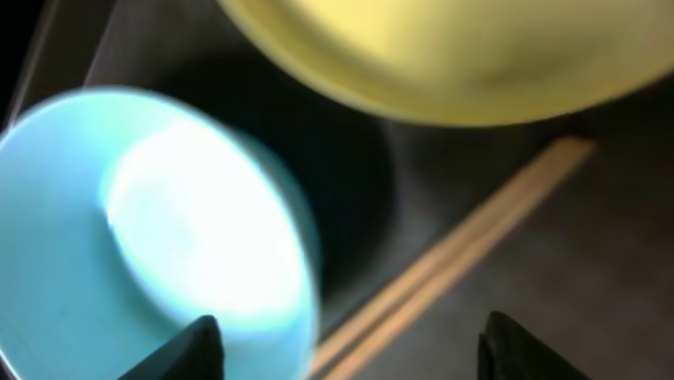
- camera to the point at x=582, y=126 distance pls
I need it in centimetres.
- About 14.6 centimetres from the camera.
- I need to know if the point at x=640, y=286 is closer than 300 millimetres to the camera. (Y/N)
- Y
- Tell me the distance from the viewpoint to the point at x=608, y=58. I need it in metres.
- I'd estimate 0.135 metres.
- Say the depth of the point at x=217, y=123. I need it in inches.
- 6.9 inches, roughly.
